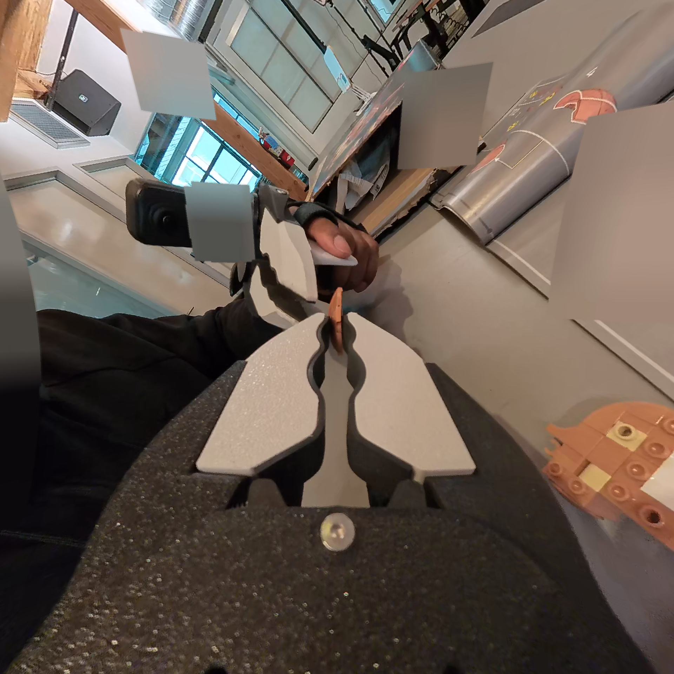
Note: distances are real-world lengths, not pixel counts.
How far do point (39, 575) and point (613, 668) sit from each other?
0.909 ft

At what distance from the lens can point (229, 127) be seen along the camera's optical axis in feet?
8.090

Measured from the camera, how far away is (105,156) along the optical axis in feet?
10.366

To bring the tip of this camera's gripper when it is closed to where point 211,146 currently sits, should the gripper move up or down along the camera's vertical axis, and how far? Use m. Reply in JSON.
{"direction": "up", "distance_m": 3.164}

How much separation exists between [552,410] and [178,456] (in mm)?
144

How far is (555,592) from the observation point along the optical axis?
0.043m

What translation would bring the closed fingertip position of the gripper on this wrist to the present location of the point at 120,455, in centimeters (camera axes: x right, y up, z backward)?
(-18.4, -11.1, -9.7)

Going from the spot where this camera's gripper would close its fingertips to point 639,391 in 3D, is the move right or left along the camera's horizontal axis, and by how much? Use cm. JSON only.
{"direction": "right", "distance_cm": 11.4}

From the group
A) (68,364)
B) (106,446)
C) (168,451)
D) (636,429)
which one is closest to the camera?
(168,451)

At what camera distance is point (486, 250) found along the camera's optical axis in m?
0.207

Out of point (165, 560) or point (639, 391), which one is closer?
point (165, 560)

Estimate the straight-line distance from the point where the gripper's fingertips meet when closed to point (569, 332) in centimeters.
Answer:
11.2

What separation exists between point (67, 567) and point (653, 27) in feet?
1.488

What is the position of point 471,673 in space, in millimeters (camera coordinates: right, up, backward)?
(17, -44, -37)

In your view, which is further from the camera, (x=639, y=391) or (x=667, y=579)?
(x=639, y=391)

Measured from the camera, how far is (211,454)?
66mm

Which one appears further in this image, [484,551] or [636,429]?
[636,429]

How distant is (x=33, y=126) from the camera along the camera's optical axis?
2624 millimetres

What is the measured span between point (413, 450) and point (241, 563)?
0.041 meters

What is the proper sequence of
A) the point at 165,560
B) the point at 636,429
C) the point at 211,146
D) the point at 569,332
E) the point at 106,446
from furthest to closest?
the point at 211,146 → the point at 106,446 → the point at 569,332 → the point at 636,429 → the point at 165,560

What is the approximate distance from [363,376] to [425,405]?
0.070ft

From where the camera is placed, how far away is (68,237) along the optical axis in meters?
2.251

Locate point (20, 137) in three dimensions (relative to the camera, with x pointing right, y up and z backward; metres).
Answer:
(-2.765, 1.742, -2.468)

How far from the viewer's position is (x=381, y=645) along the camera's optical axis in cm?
3.8

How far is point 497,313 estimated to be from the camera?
0.171 m

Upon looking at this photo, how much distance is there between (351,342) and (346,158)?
0.377 meters

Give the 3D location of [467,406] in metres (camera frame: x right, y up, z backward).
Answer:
(0.037, -0.020, -0.080)
